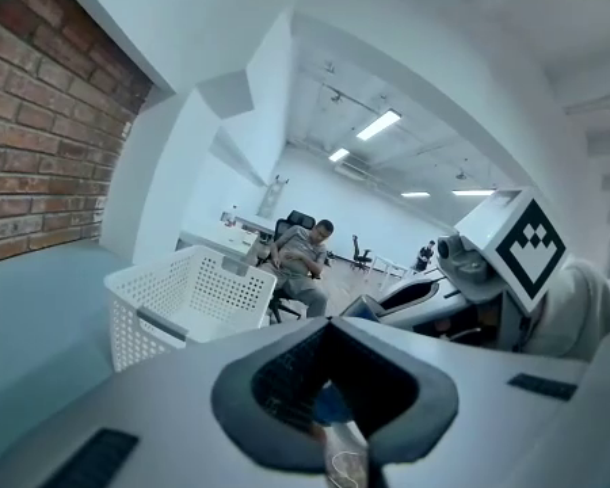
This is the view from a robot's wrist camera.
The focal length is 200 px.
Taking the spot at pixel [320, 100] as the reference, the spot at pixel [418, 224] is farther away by 6 feet.
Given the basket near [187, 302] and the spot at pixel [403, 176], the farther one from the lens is the spot at pixel [403, 176].
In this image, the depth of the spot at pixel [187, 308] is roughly 2 feet.
